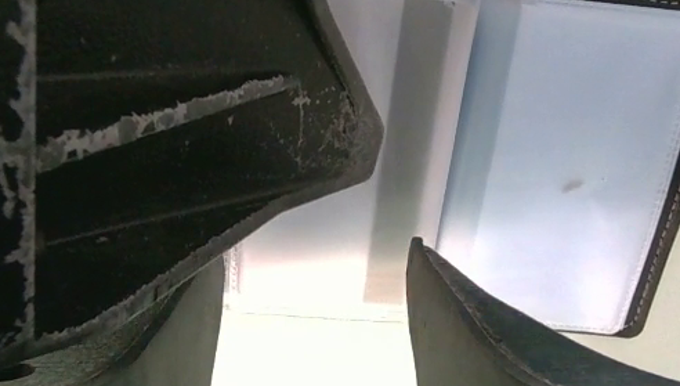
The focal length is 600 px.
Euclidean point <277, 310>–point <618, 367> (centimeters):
12.2
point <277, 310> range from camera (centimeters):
18.8
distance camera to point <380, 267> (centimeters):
18.6
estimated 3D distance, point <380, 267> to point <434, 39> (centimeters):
7.0
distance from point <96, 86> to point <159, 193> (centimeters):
1.9
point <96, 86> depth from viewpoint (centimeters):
6.5
